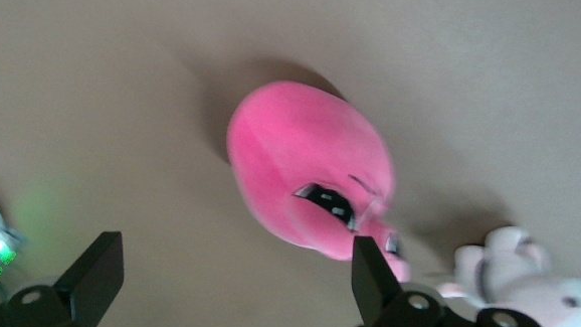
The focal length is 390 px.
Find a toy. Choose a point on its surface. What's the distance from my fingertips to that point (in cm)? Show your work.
Where the fingertips would meet: at (238, 259), depth ≈ 16.4 cm
Toy: at (312, 163), depth ≈ 31.4 cm
Forward = object depth − fingertip depth = 31.4 − 16.4 = 15.0 cm
Right of the fingertips ≈ 5.0 cm
Down from the fingertips ≈ -2.1 cm
Total distance = √(forward² + right² + down²) = √(15.0² + 5.0² + (-2.1)²) = 16.0 cm
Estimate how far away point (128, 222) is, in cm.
51.2
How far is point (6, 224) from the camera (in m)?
0.520
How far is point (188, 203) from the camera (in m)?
0.495
